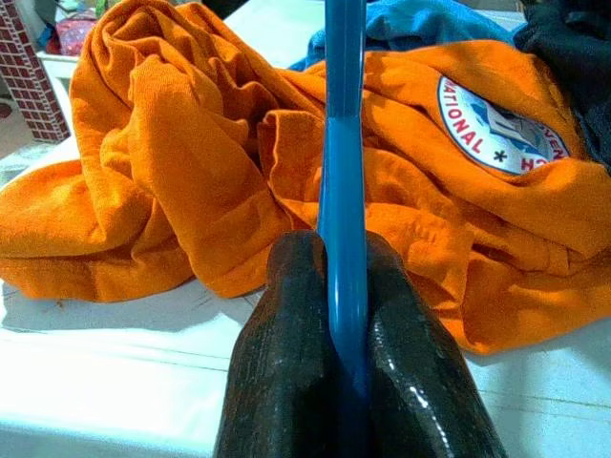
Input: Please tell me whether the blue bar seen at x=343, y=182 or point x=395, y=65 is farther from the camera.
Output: point x=395, y=65
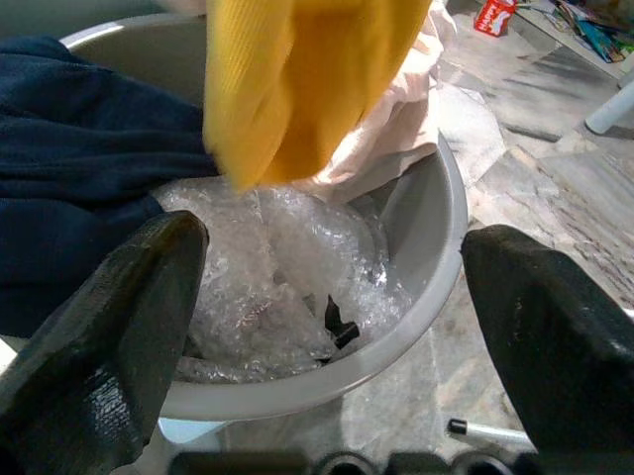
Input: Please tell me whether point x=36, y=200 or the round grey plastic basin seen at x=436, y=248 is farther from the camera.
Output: the round grey plastic basin seen at x=436, y=248
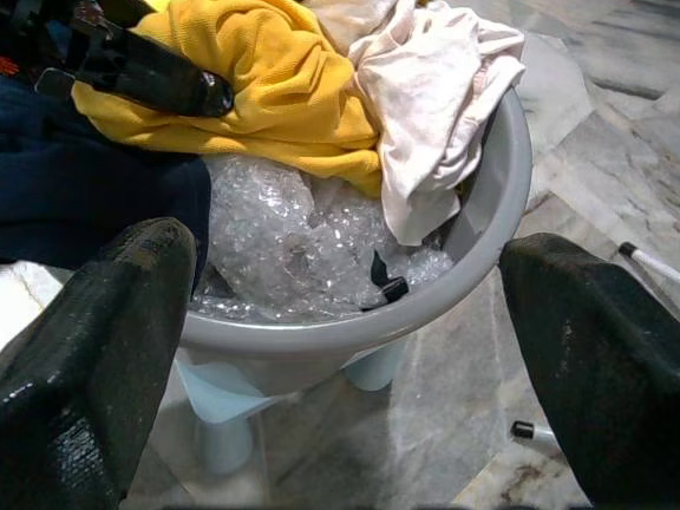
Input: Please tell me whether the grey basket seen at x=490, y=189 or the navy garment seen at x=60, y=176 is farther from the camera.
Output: the grey basket
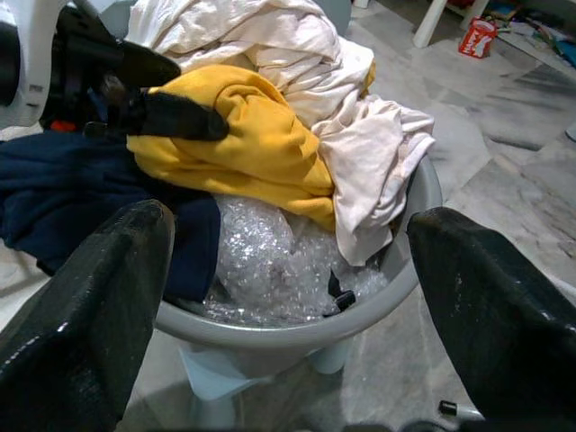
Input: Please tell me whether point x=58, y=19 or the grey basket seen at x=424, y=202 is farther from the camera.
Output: the grey basket seen at x=424, y=202
